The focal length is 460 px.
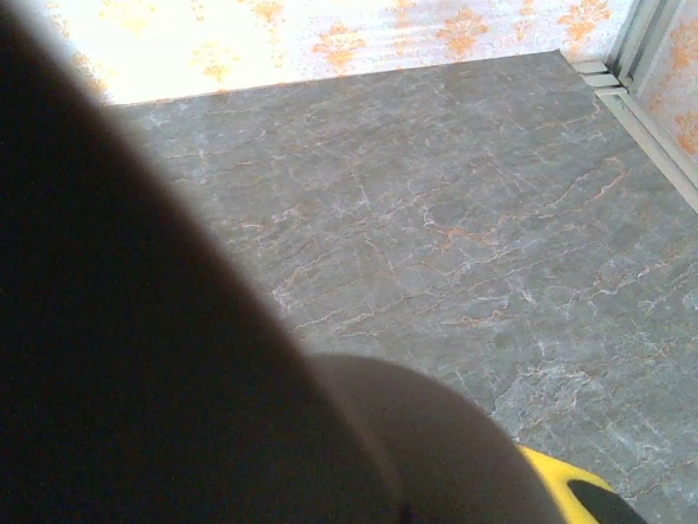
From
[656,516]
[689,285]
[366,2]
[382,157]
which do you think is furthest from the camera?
[366,2]

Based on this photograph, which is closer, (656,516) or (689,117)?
(656,516)

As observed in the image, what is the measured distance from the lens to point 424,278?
362 mm

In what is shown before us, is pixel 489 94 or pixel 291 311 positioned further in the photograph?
pixel 489 94

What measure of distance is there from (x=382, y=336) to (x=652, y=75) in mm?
476

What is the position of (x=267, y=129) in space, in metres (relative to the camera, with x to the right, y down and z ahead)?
(-0.087, -0.142, 0.491)

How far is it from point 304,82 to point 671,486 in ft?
1.640

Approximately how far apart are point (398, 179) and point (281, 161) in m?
0.118

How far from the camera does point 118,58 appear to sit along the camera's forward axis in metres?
0.502

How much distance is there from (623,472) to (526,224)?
19.6cm

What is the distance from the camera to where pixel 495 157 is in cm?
44.2

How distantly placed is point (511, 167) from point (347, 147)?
0.525 ft

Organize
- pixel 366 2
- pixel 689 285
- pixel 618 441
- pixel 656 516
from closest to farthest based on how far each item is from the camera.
1. pixel 656 516
2. pixel 618 441
3. pixel 689 285
4. pixel 366 2

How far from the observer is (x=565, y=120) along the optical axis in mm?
472

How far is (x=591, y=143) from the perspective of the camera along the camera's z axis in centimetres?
44.7

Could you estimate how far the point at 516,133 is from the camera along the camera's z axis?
463 mm

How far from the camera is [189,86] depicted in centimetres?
53.6

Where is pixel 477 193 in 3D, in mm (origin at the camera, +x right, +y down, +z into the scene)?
(116, -62, 414)

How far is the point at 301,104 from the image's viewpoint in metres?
0.515

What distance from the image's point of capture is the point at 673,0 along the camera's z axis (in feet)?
1.602

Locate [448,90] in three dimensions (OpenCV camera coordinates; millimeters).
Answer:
(111, -192, 515)

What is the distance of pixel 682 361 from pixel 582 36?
0.413 metres

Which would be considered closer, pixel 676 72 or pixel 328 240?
pixel 328 240
